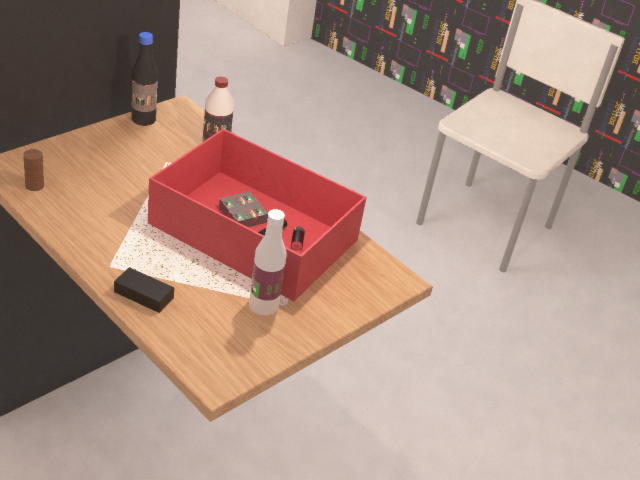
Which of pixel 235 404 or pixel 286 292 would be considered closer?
pixel 235 404

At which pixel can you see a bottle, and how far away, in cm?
(269,267), 183.7 cm

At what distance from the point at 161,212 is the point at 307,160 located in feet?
6.625

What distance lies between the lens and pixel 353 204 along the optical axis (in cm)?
209.1

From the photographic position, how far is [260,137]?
4108 mm

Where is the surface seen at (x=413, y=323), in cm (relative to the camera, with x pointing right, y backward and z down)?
(32.3, -334.6, 28.9)

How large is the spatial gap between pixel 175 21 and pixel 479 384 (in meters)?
1.540

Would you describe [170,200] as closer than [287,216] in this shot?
Yes

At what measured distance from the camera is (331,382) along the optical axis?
10.107ft

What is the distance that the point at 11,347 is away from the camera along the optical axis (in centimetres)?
266.9

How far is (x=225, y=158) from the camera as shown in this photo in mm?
2231

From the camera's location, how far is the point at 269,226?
180.0 centimetres

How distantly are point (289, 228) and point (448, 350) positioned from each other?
1300 millimetres

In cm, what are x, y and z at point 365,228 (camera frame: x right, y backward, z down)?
(17.5, -372.2, -4.4)

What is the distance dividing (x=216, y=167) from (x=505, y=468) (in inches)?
53.06

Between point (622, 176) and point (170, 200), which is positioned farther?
point (622, 176)

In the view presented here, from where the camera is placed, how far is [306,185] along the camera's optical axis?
213.7cm

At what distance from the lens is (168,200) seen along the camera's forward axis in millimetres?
2013
